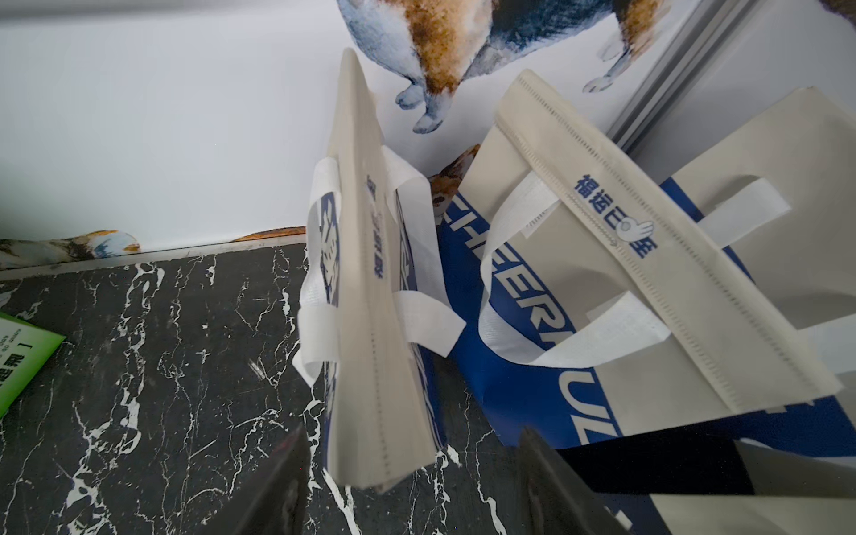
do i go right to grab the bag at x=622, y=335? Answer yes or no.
yes

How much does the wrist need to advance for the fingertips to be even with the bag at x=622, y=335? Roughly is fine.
3 inches

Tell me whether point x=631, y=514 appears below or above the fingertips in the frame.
below

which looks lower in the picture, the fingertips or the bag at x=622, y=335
the fingertips

